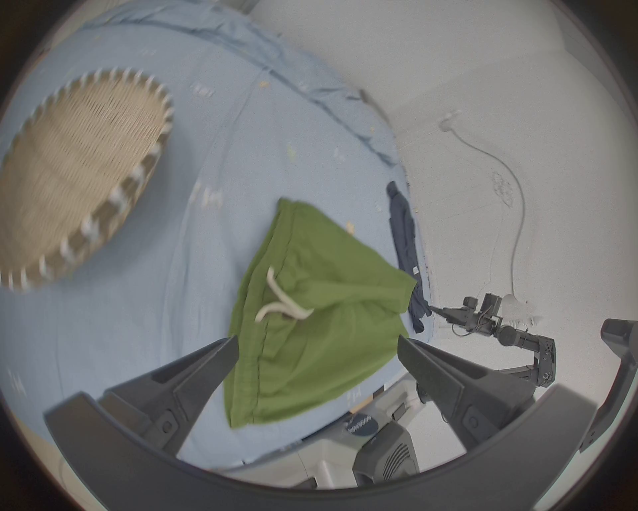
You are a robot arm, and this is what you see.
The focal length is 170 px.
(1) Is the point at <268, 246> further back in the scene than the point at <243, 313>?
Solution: Yes.
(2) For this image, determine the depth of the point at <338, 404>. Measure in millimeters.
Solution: The depth is 273 millimetres.
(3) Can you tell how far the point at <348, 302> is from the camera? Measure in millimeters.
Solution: It's 337 millimetres away.
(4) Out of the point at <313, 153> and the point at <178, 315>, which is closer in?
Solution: The point at <178, 315> is closest.
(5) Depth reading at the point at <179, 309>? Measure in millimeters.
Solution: Its depth is about 160 millimetres.
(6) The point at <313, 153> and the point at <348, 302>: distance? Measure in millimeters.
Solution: I'd say 361 millimetres.
